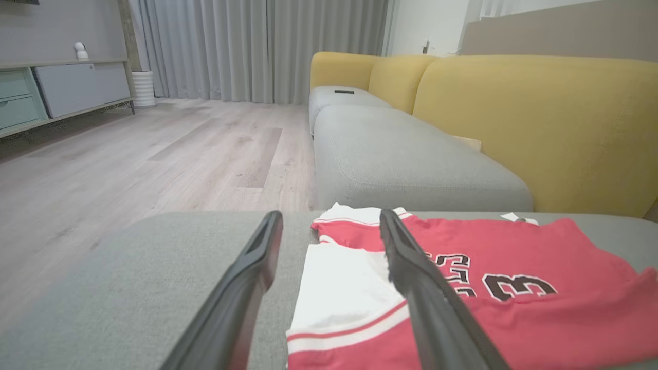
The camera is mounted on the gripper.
Out of the surface at <165, 82> and the surface at <354, 153>, closest to the camera is the surface at <354, 153>.
Relative to the camera, the surface at <429, 82> sits at a depth of 1.40 m.
From the camera's viewpoint, the closer of the surface at <274, 199> and the surface at <86, 55> is the surface at <274, 199>.
Measured from the camera, the surface at <208, 90> is 3.41 m away.
The distance from the camera to the surface at <176, 59> is 3.19 m.
The surface at <354, 153> and the surface at <176, 59> are 3.60 m apart.
